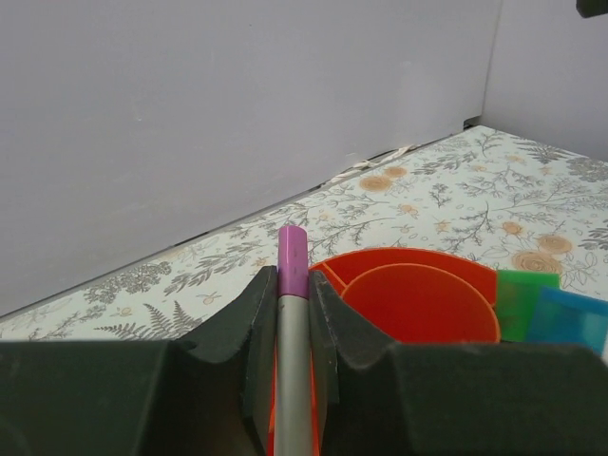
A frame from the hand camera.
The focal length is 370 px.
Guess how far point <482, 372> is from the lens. Approximately 3 cm.
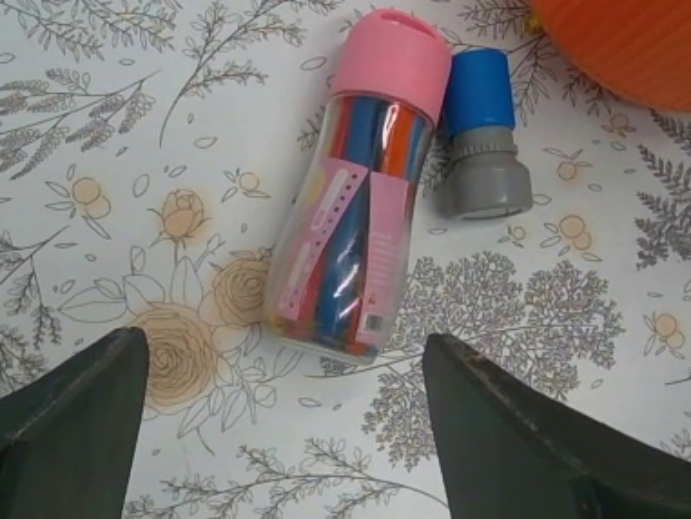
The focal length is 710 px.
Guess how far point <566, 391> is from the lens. Approximately 31 cm.
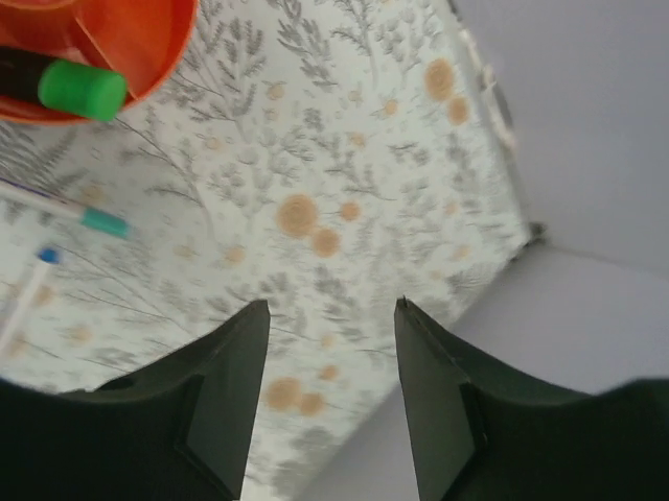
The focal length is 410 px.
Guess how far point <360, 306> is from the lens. Approximately 44 cm.
